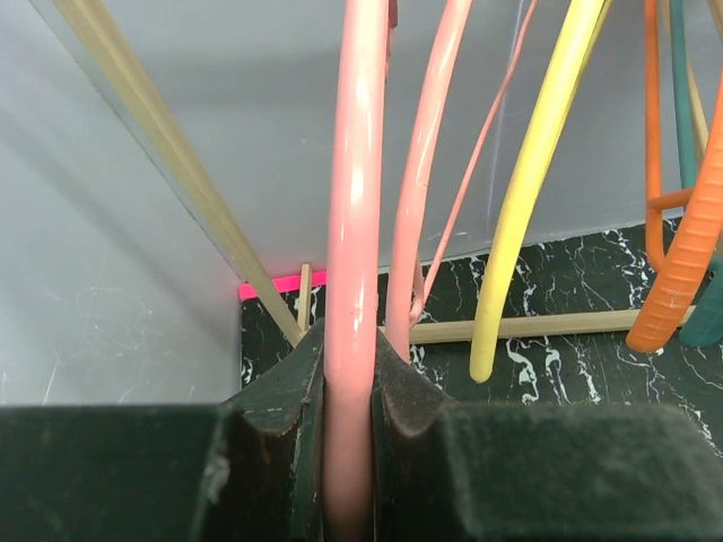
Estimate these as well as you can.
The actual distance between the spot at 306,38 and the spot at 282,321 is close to 328 millimetres.
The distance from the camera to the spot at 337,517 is 95 millimetres.
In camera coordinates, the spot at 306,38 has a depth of 417 millimetres.
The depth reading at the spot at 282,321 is 574 millimetres.
